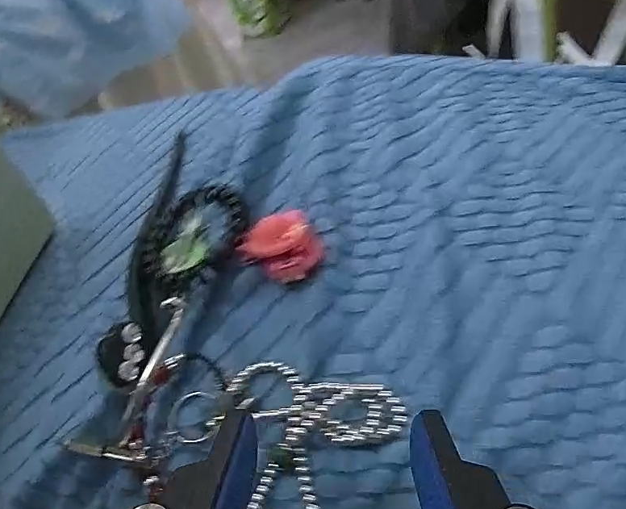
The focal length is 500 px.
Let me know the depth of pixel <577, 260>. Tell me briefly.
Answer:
7.0 in from the camera.
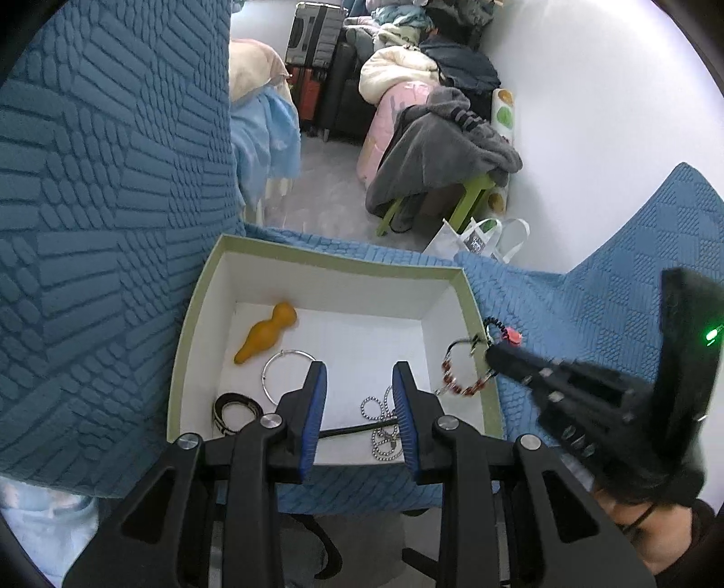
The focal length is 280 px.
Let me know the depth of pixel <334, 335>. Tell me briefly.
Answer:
12.4 in from the camera.
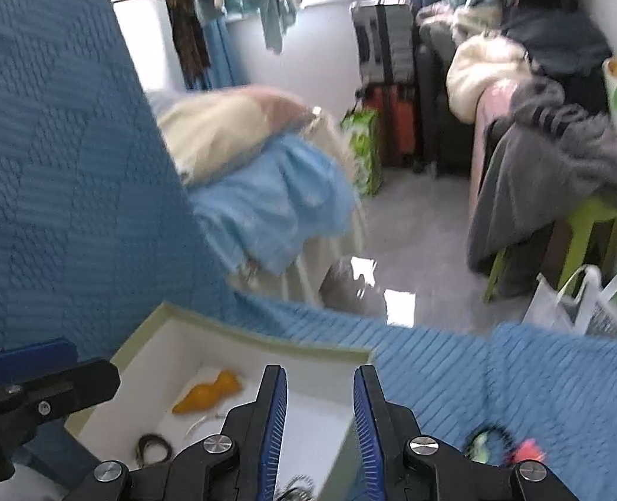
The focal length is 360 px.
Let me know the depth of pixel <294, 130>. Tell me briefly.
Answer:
27.7 in from the camera.
